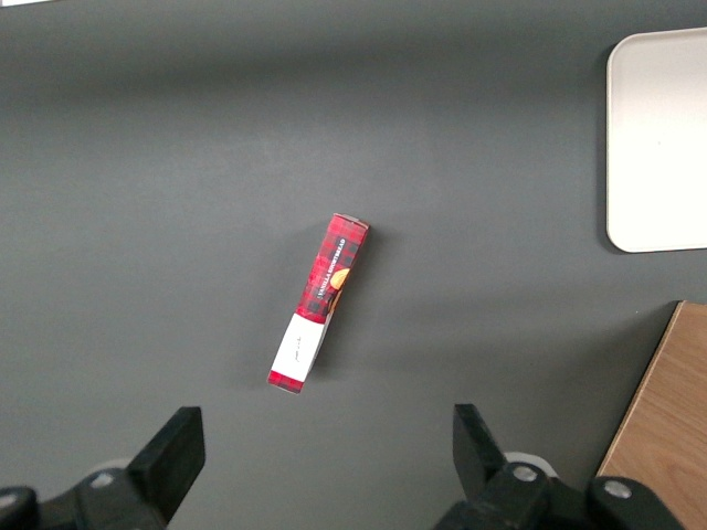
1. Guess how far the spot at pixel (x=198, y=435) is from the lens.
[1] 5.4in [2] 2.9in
1
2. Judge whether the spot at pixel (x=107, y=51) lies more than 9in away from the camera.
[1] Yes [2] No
1
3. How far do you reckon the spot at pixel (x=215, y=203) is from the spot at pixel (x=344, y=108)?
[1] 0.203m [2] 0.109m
1
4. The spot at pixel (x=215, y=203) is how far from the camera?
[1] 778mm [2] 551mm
2
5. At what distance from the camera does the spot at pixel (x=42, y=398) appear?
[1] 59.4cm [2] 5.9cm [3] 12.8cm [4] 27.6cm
1
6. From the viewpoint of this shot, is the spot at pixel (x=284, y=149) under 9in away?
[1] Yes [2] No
2
